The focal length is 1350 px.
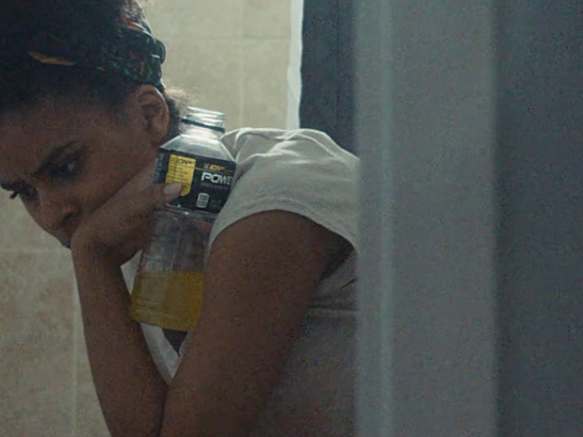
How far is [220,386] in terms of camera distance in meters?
0.91

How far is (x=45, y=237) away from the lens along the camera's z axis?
89.2 inches

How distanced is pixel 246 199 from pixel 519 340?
27.6 inches

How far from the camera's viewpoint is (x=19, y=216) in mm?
2282

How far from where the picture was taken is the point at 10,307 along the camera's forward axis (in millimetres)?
2269

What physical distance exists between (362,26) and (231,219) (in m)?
0.67

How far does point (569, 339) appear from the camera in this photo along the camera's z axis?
25 centimetres

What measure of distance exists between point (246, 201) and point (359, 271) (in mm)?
669

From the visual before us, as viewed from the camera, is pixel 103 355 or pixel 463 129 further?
pixel 103 355

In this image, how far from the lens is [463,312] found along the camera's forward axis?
25 centimetres

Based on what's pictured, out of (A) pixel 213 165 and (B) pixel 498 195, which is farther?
(A) pixel 213 165

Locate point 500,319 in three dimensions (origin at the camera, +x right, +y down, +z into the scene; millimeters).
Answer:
(39, 19, 252)

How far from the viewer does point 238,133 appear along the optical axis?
113cm

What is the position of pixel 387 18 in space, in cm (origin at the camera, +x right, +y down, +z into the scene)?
(2, -4, 26)

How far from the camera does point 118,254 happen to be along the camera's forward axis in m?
1.06

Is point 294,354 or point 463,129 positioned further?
point 294,354

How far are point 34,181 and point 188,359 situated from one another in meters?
0.27

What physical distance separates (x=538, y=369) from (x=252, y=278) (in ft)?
2.21

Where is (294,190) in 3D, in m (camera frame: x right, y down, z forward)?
(0.00, -0.02, 0.94)

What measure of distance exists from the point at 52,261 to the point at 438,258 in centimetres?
206

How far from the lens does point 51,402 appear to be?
224 cm
